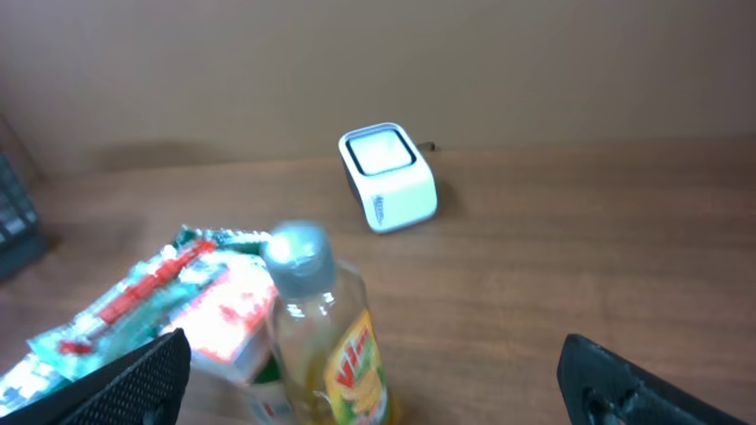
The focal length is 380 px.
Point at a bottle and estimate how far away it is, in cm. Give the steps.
Pixel: (326, 354)
Endpoints: (272, 339), (369, 316)
Size in the image = √((369 - 272)² + (339 - 316)²) = 100 px
Actual size ≈ 5.0 cm
Distance = focal length · actual size / size in the image = 380 · 5.0 / 100 = 19.0 cm
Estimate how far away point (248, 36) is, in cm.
60.0
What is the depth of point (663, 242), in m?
0.365
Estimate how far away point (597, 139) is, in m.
0.557
